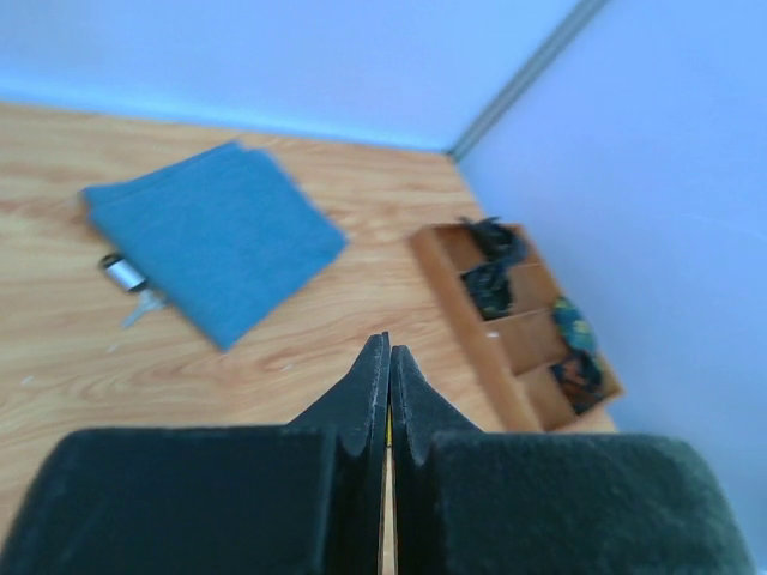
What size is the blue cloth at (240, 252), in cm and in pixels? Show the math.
Real span ≈ 20.4 cm
Endpoints: (162, 169), (283, 299)
Span in pixels = sqrt((283 - 162)^2 + (299 - 169)^2) = 178 px
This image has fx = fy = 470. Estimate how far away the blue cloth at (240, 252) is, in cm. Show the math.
Distance = focal length * real span / span in pixels = 470 * 20.4 / 178 = 53.9 cm
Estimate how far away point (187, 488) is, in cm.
3.2
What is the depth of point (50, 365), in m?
0.377
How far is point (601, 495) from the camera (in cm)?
3.2
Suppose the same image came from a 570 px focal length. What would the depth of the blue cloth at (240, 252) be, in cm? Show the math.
Distance = focal length * real span / span in pixels = 570 * 20.4 / 178 = 65.3 cm
